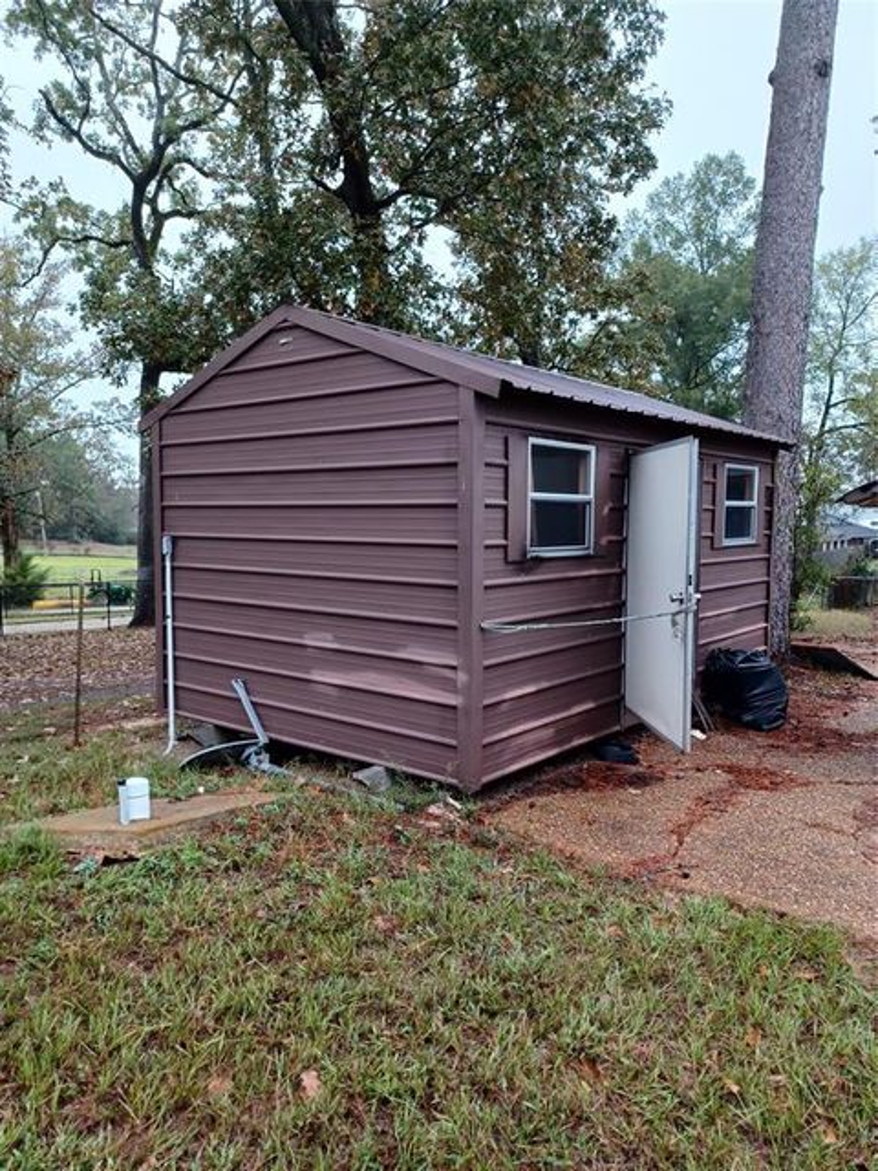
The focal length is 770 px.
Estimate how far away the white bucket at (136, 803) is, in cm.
336.9
